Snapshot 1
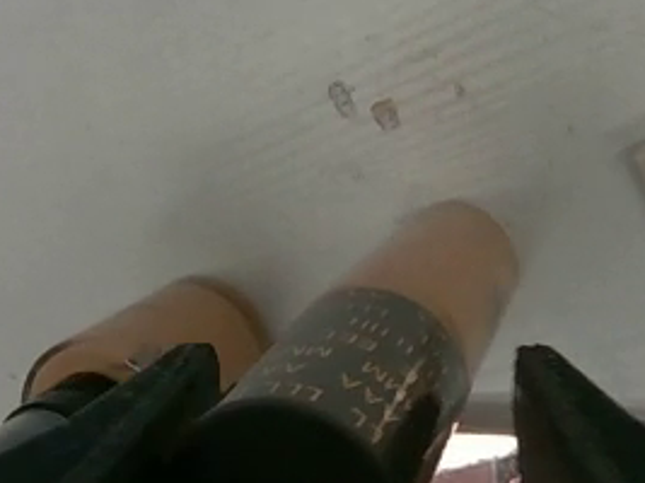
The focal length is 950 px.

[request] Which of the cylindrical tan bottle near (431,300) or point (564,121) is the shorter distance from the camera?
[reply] cylindrical tan bottle near (431,300)
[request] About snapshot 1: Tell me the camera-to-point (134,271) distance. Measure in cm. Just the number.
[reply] 24.5
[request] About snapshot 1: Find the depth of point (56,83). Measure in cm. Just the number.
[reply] 24.1
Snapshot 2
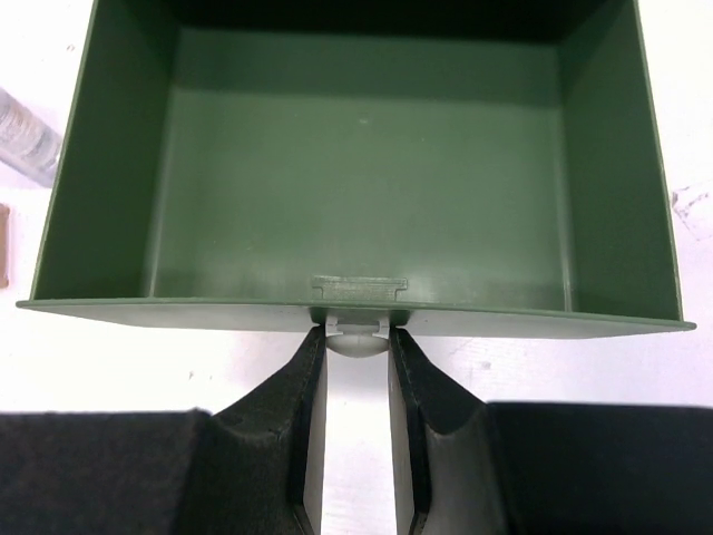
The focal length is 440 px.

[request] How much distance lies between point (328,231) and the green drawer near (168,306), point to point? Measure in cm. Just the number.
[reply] 8.2
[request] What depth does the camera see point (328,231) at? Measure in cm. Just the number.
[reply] 18.5
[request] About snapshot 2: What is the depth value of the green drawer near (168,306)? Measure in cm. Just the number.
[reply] 11.7
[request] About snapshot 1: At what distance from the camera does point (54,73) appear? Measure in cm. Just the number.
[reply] 24.0
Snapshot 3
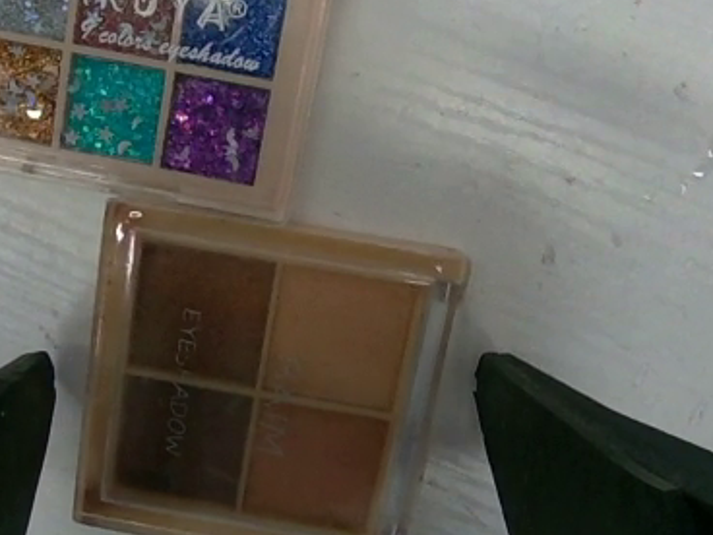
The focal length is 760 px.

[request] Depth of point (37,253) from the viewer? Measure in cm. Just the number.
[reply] 14.3
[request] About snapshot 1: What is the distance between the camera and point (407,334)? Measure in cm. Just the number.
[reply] 14.0
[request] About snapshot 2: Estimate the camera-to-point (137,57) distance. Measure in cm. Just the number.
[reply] 16.7
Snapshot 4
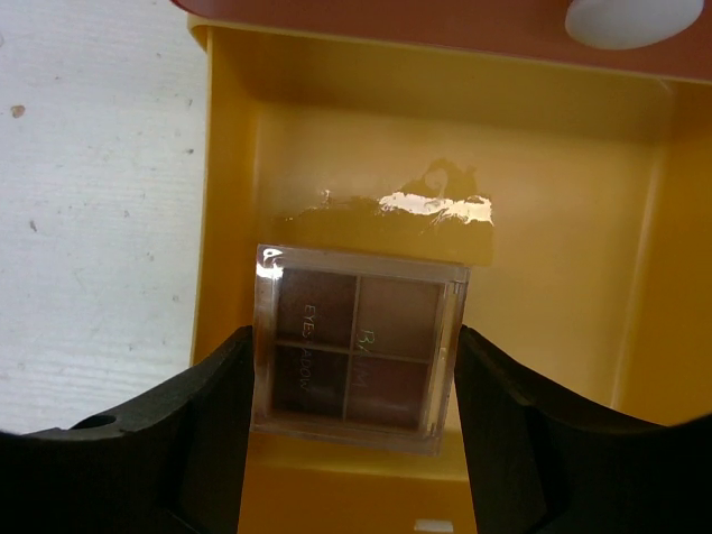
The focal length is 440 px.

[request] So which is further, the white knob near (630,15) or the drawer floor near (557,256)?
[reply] drawer floor
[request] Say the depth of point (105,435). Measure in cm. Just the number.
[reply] 6.2
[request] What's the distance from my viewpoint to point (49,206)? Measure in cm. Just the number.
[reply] 18.3
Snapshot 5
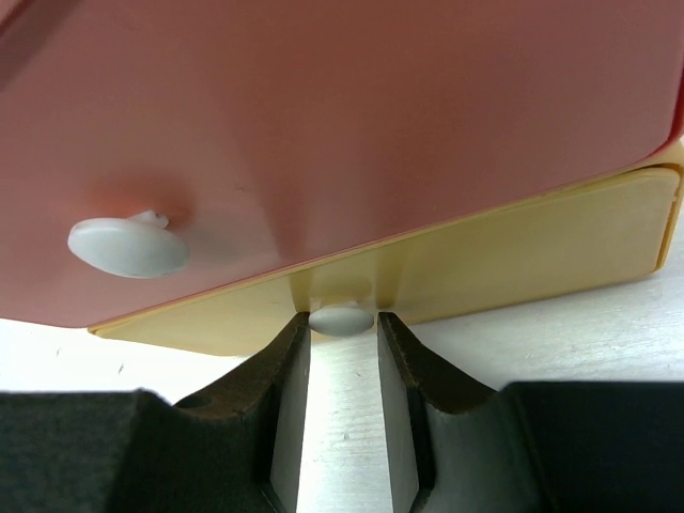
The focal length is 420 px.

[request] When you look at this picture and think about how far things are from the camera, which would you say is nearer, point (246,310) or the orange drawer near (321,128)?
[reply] orange drawer near (321,128)
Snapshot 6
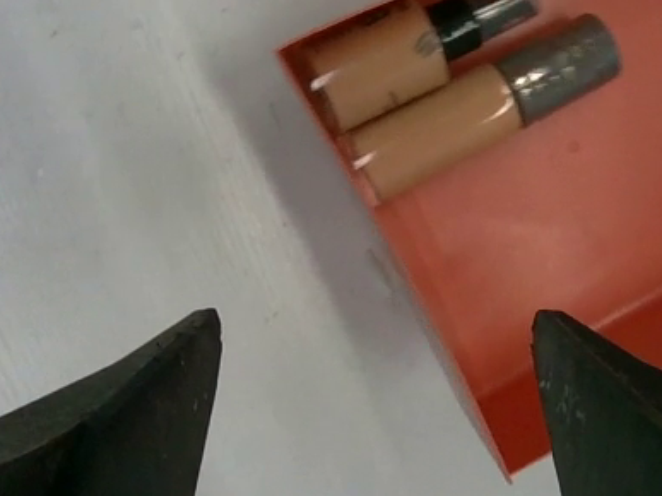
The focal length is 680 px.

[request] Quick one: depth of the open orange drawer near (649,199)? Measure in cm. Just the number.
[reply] 29.7
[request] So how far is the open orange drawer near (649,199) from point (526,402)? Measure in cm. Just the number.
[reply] 10.8
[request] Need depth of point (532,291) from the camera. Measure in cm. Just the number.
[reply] 30.1
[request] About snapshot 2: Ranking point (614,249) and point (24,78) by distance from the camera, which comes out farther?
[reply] point (24,78)
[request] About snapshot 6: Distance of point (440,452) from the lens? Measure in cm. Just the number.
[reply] 38.0
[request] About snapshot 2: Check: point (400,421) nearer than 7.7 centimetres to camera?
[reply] no
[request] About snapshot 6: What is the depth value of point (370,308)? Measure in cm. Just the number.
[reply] 34.3
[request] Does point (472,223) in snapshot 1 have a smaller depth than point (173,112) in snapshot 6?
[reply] yes
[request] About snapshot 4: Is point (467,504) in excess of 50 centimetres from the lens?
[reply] no
